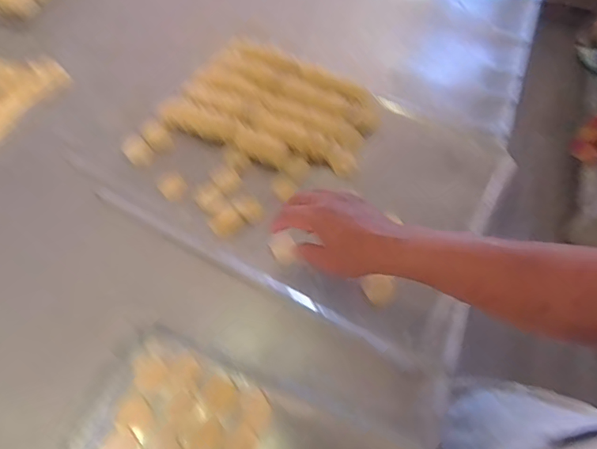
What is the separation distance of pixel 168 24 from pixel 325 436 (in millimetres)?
623

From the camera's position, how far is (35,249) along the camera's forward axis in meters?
0.59

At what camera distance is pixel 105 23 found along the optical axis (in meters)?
0.75

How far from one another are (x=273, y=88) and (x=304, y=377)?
0.39 meters

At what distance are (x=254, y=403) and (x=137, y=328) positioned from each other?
14.4 centimetres

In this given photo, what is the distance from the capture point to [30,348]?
0.53 m

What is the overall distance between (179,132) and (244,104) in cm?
9.7

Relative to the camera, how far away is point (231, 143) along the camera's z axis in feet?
2.07

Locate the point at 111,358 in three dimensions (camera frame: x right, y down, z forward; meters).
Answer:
(-0.187, 0.134, 0.491)

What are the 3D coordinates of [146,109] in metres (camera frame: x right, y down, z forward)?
(-0.202, -0.154, 0.640)

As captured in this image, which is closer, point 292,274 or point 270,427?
point 270,427

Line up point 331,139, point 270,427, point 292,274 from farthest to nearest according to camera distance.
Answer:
point 331,139 > point 292,274 > point 270,427

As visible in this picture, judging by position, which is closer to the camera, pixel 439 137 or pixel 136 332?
pixel 136 332

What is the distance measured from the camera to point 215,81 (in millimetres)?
660

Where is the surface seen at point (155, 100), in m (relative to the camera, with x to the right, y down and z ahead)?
(-0.194, -0.170, 0.649)

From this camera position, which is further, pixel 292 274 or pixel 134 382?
pixel 292 274

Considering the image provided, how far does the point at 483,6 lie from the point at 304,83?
38.2 cm

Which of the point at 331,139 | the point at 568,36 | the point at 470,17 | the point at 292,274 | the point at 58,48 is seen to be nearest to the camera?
the point at 292,274

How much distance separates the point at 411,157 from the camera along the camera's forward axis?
62.7cm

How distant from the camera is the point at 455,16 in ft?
2.63

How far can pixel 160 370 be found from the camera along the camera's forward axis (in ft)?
1.57

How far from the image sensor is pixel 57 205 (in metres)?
0.61

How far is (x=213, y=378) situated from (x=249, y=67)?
42.2 cm
